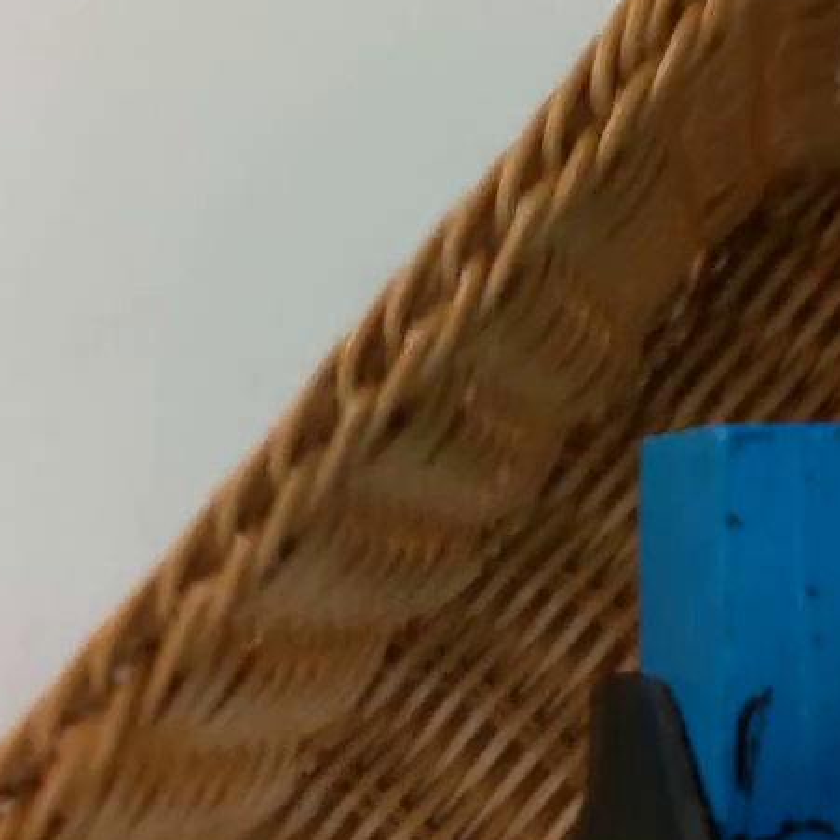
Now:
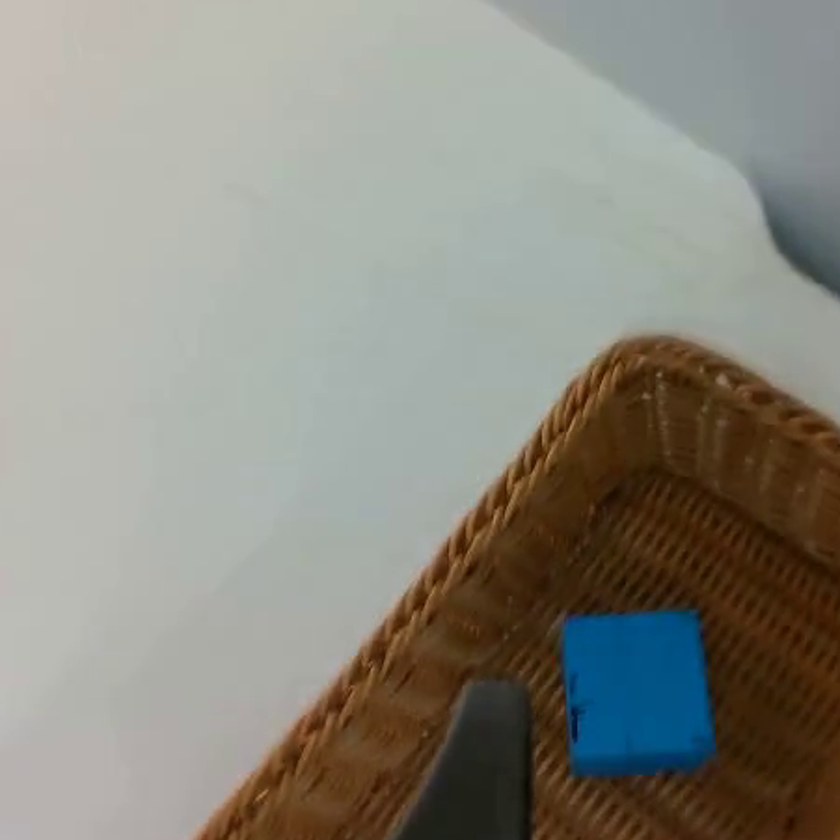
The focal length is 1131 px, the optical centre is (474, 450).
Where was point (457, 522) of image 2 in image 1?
[401, 293]
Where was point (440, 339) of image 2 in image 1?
out of view
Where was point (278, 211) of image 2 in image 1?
out of view
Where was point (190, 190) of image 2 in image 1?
out of view
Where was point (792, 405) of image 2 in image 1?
out of view
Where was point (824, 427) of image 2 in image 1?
out of view
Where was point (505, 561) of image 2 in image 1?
[493, 395]
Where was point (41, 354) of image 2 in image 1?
out of view
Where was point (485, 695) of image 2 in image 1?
on the gripper
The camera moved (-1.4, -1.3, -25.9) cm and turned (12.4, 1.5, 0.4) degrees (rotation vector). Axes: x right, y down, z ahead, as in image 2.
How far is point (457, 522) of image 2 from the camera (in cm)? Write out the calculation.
In image 1: (401, 293)
Lens distortion: small
Corrected for the turn = (401, 293) rotated by (-12.4, -1.5, -0.4) degrees = (371, 540)
Disparity in x = 371 - 457 = -86 px
Pixels from centre = 371 - 474 = -103 px
Depth = (focal length * move right - pixels from centre * move ahead) / disparity = (1131 * (-1.4) - (-103) * (-25.9)) / (-86) = (-1583.4 - 2667.7) / (-86) = -4251.1 / (-86) = 49.4 cm
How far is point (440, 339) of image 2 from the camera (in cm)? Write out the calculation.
In image 1: out of view, so can't triangulate
Depth: about 52.4 cm
